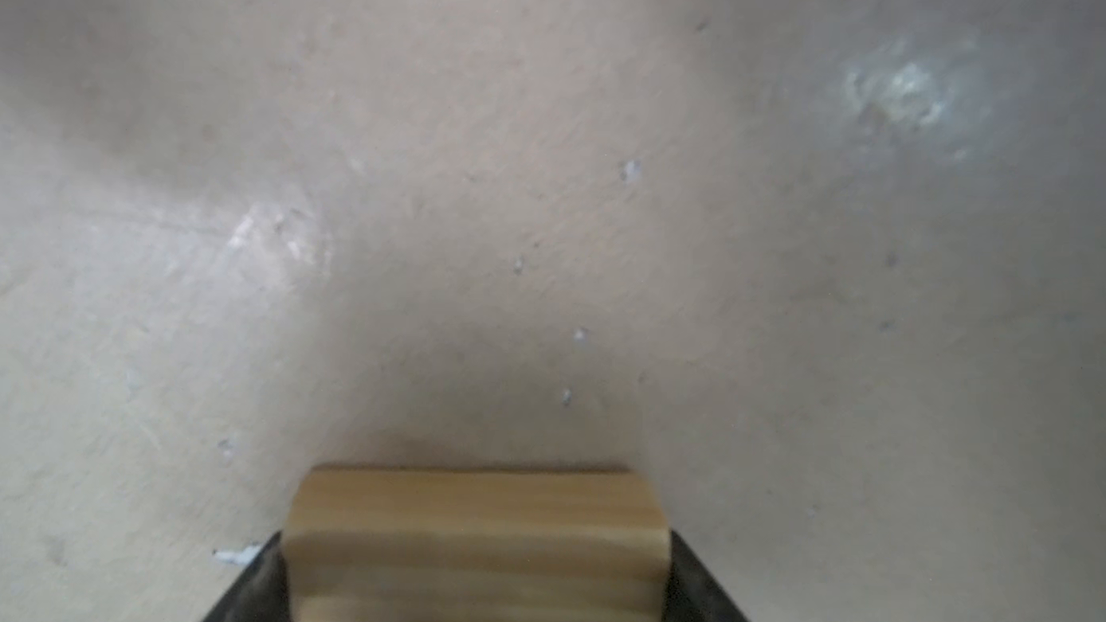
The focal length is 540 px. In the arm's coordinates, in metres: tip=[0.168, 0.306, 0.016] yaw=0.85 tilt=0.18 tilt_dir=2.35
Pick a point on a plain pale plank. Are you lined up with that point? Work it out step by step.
Plain pale plank: at (453, 574)
Going straight down, the gripper lands at: (467, 570)
Error right in the picture ~ -0.002 m
Error up in the picture ~ 0.009 m
Picture right, in the arm's axes = (cos(yaw), sin(yaw)) = (cos(0.85), sin(0.85)) = (0.660, 0.751)
Picture up, in the arm's axes = (-sin(yaw), cos(yaw)) = (-0.751, 0.660)
Move = error right * picture right + error up * picture up = -0.002 * (0.660, 0.751) + 0.009 * (-0.751, 0.660) = (-0.008, 0.004) m
Goal = tip + move = (0.168, 0.306) + (-0.008, 0.004) = (0.160, 0.310) m
Distance to move = sqrt((-0.008)**2 + 0.004**2) = 0.009 m
Lined up (within 0.02 m)? 0.009 < 0.02, so yes
